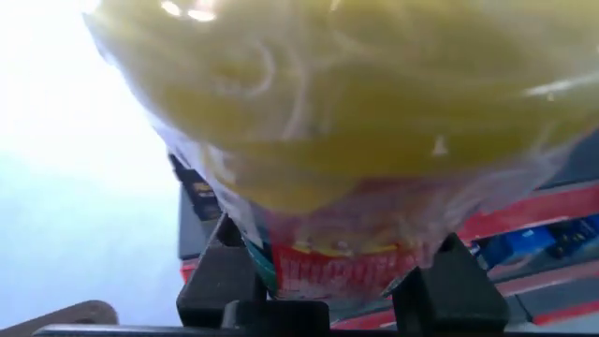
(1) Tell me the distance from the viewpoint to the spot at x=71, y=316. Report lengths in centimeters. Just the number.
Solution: 32.5
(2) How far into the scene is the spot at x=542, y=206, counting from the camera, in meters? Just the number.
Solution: 0.348
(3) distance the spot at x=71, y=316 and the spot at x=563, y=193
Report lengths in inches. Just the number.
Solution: 22.0
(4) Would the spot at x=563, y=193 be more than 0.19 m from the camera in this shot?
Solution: Yep
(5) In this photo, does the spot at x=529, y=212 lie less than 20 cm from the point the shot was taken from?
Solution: Nope
